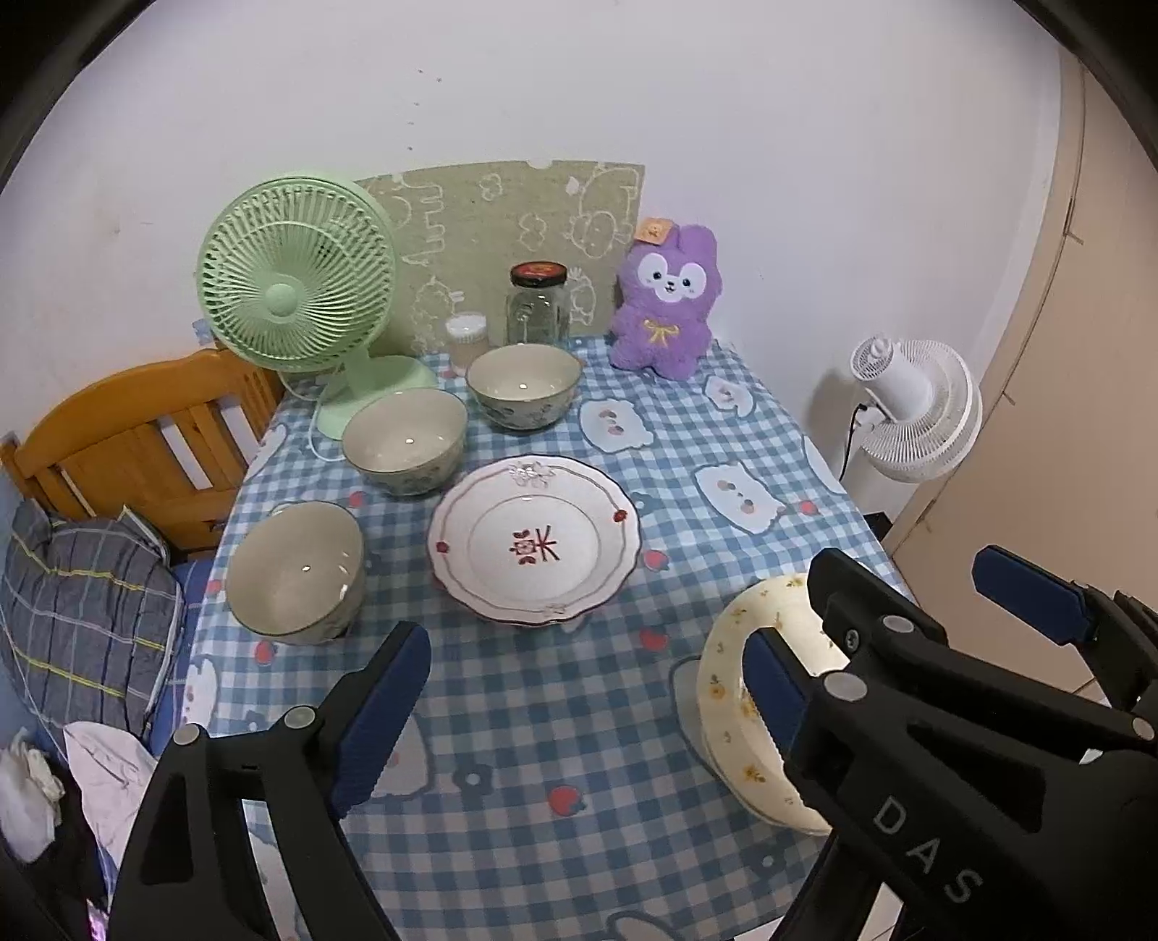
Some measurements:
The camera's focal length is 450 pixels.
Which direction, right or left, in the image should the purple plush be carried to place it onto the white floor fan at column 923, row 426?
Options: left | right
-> right
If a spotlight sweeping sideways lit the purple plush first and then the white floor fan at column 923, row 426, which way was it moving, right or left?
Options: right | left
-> right
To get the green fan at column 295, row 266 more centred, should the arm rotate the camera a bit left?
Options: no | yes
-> yes
